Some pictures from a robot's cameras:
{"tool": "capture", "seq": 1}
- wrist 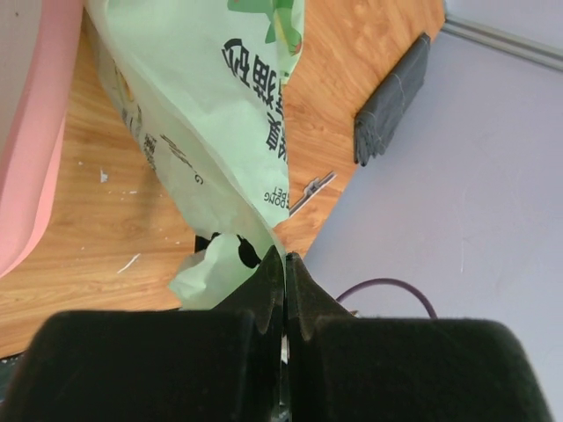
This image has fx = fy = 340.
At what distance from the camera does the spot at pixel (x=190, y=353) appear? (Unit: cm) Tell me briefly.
It's roughly 3.2 cm from the lens.
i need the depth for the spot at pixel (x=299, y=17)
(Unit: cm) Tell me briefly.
Maybe 26.3 cm.
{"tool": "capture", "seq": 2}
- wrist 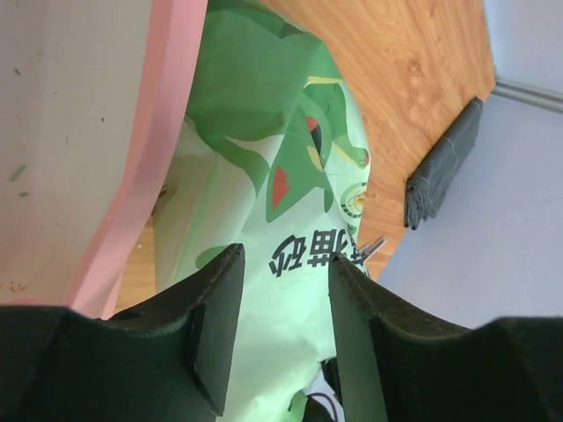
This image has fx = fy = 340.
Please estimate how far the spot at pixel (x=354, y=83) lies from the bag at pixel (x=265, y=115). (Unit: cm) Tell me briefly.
Just about 25.5 cm.
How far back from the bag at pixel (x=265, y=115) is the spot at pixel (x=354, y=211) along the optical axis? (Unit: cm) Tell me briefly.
It's 10.7 cm farther away.
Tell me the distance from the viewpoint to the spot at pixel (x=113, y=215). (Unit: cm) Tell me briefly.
Around 12.8 cm.
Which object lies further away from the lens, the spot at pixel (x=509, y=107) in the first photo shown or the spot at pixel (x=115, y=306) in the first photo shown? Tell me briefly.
The spot at pixel (x=509, y=107) in the first photo shown lies farther out.
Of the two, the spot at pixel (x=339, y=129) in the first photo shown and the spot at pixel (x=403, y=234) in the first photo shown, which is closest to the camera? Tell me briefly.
Should be the spot at pixel (x=339, y=129) in the first photo shown.
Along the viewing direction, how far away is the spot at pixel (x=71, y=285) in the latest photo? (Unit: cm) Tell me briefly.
Estimated at 15.4 cm.
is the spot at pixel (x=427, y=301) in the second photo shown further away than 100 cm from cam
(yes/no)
No
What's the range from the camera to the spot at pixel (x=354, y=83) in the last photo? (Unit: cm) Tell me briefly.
I'd say 40.1 cm.
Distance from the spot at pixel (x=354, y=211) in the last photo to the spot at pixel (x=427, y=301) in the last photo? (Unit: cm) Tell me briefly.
It's about 62.4 cm.
